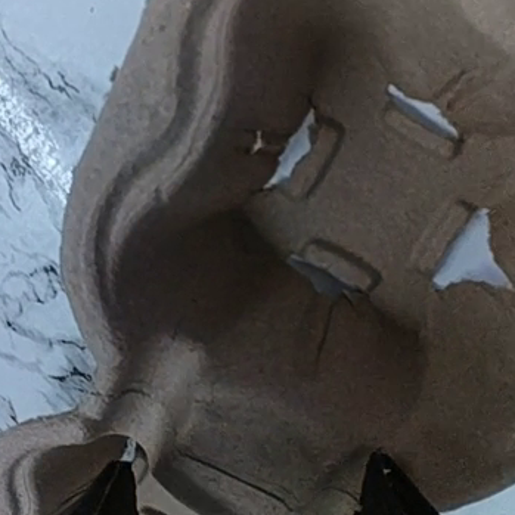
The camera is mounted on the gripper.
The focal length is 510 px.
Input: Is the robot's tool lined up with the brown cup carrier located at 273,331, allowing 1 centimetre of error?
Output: no
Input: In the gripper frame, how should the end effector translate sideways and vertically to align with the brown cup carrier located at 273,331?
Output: 0.5 centimetres right, then 2.1 centimetres up
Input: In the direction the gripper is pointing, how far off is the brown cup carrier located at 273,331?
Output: about 2.5 centimetres
